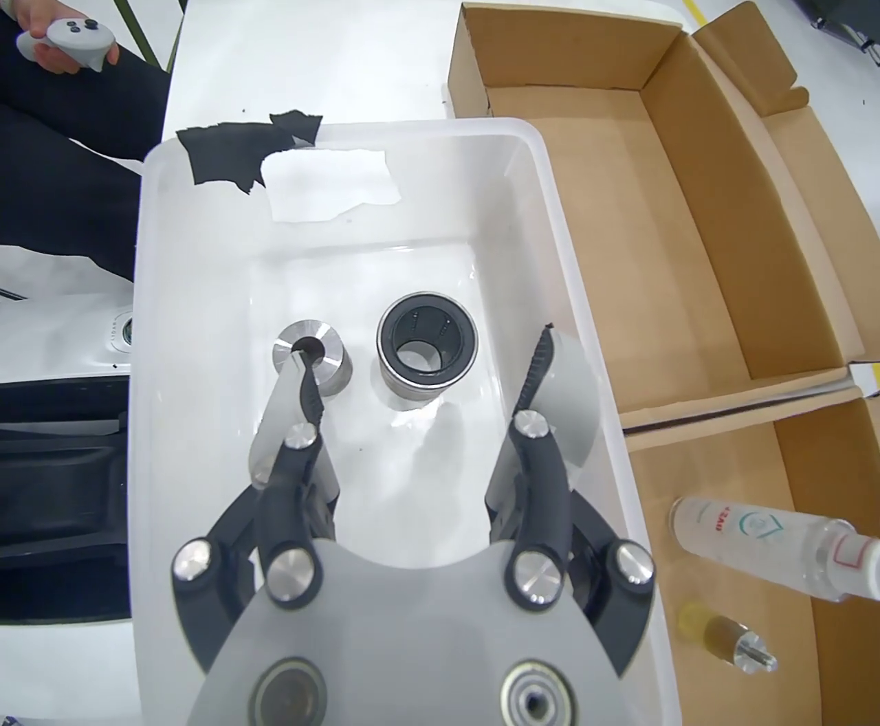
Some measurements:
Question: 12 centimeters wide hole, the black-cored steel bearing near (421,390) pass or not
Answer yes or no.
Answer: yes

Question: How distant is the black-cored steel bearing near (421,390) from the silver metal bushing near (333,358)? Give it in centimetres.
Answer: about 5.0 centimeters

